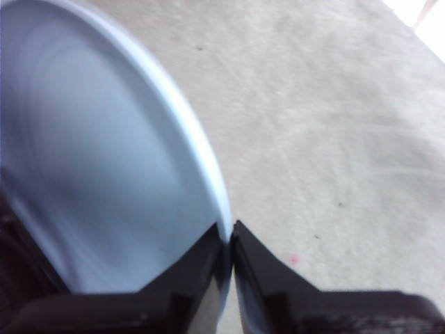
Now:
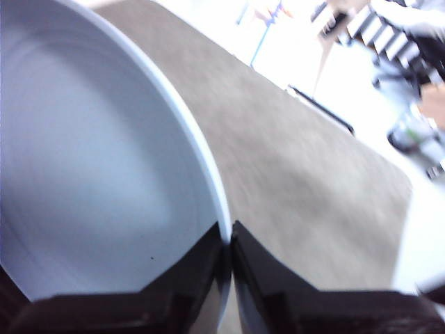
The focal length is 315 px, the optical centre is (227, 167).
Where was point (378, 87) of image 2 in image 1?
out of view
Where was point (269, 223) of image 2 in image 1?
[375, 200]
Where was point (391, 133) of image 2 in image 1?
out of view
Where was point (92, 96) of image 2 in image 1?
out of view
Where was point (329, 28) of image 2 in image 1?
out of view
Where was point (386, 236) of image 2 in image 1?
out of view
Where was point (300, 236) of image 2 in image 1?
[413, 226]
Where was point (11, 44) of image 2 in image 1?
out of view
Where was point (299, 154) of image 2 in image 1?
[422, 116]
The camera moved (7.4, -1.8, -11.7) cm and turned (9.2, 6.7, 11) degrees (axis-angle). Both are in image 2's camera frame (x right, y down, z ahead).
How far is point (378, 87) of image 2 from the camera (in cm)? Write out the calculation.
Same point in image 1: out of view, so can't triangulate
Estimated depth: about 273.2 cm
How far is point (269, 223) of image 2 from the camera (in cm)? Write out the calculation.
Same point in image 1: (375, 200)
Lens distortion: small
With the camera's turn undone = (375, 200) rotated by (-9.2, -6.7, -11) degrees = (343, 224)
Parallax in x = 343 - 269 = 74 px
Pixels from centre = 343 - 227 = 116 px
Depth = (focal length * move right - pixels from centre * move ahead) / parallax = (315 * 7.4 - 116 * (-11.7)) / 74 = (2331 - (-1357.2)) / 74 = 3688.2 / 74 = 49.8 cm
